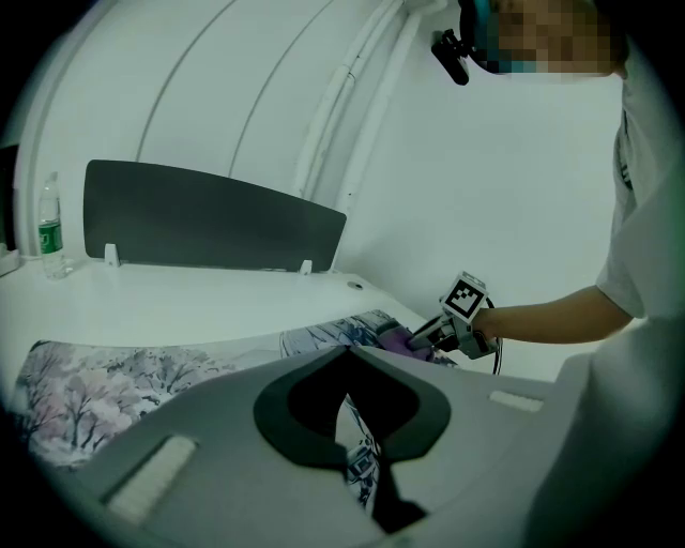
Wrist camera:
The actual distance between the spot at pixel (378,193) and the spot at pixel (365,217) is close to 13.0cm.
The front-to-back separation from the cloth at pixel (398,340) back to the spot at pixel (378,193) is 36.0cm.
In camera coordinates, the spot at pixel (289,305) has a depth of 37.7cm.
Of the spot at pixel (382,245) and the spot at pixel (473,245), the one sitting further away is the spot at pixel (382,245).
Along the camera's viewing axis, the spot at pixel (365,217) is 75.0cm out.
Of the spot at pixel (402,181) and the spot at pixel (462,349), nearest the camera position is the spot at pixel (462,349).
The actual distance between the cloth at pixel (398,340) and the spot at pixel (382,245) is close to 46.4cm.
